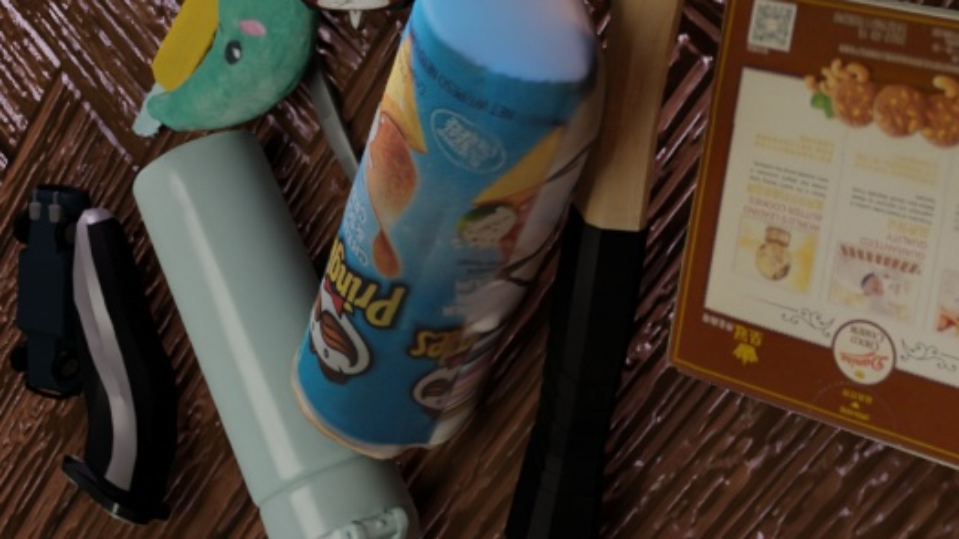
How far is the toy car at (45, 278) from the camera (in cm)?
88.7
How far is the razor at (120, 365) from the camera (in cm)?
84.2
